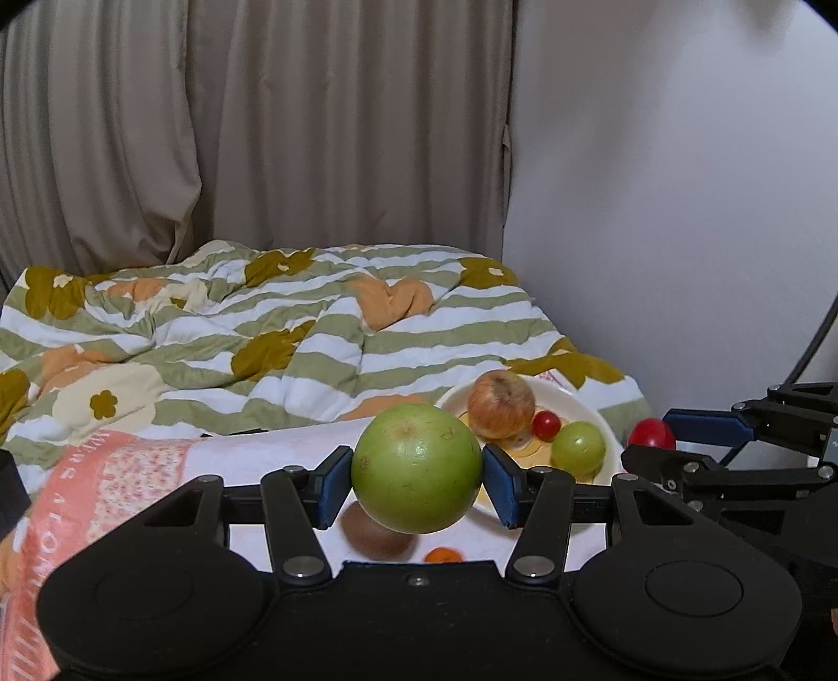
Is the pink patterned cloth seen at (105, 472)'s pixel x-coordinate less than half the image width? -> Yes.
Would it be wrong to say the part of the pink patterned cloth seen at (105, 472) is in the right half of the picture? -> Yes.
